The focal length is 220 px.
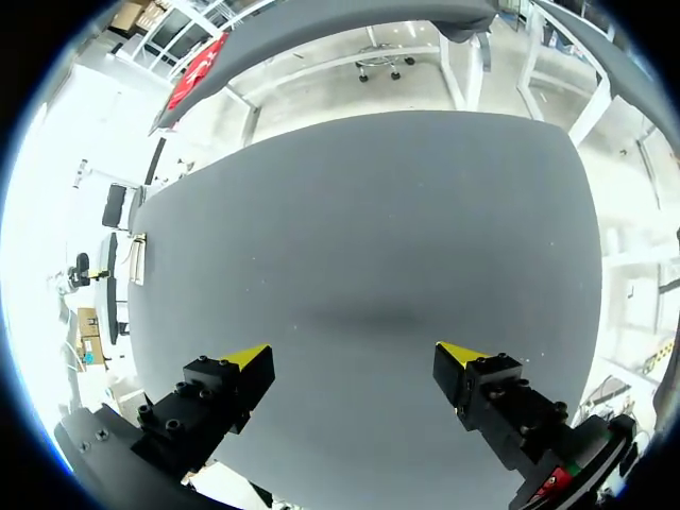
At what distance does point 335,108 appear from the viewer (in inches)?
45.85

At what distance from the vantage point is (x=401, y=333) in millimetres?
223

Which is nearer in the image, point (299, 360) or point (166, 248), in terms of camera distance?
point (299, 360)

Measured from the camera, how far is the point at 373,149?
0.828 feet

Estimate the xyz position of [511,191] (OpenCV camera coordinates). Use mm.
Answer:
(179, -81, 197)

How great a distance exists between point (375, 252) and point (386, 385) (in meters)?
0.149

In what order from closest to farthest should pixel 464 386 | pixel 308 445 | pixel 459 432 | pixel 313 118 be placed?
pixel 464 386 → pixel 459 432 → pixel 308 445 → pixel 313 118

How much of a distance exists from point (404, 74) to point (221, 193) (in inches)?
56.23

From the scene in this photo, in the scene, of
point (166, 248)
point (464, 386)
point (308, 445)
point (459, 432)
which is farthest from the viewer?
point (166, 248)

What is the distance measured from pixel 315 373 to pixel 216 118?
2570 millimetres

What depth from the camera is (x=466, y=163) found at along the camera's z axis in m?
0.215

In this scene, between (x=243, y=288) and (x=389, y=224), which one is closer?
(x=389, y=224)

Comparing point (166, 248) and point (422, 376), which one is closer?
point (422, 376)

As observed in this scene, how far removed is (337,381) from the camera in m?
0.239

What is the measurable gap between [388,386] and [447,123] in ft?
1.060

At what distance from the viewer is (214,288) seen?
31.7 centimetres

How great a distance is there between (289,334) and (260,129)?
65.20 inches

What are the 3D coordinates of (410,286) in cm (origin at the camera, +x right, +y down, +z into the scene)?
(6.0, 2.4, 22.5)

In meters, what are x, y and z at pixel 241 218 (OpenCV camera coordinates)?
(-0.169, -0.069, 0.309)

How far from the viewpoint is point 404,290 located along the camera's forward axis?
22.7 centimetres

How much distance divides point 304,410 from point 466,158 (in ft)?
1.231

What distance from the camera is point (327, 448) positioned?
0.232 metres

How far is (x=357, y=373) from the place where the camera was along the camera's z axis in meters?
0.233
